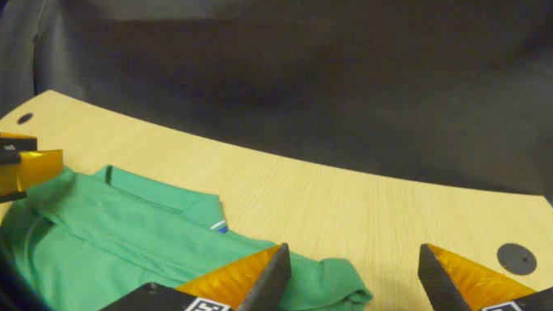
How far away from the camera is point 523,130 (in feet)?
0.692

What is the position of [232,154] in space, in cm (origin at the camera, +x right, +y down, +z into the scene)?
(-6.1, -0.1, 35.3)

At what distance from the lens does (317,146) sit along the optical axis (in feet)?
1.152

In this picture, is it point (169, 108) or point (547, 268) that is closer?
point (547, 268)

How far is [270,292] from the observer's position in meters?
0.117

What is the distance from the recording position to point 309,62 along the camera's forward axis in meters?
0.287

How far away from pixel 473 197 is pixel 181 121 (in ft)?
1.509

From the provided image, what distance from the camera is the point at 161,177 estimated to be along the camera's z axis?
0.295m

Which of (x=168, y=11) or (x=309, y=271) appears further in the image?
(x=168, y=11)

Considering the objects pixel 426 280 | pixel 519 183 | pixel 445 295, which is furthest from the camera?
pixel 519 183

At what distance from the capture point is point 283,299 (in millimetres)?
160

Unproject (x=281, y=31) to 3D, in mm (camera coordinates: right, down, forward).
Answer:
(-3, -162, 276)

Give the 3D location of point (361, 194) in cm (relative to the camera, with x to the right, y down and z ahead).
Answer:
(9.4, 5.2, 28.2)

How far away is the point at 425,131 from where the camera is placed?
275mm

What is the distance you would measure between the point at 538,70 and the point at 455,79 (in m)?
0.111

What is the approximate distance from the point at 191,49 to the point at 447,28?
330 mm

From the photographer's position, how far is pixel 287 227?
239 mm

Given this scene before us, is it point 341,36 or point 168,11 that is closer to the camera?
point 341,36

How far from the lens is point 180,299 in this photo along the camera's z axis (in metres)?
0.083

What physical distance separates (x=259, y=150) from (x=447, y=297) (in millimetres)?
339

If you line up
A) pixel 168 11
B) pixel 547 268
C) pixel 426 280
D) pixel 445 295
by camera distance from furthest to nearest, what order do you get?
pixel 168 11 > pixel 547 268 > pixel 426 280 > pixel 445 295

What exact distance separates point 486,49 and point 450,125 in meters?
0.114

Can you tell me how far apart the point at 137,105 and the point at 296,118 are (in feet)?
1.062
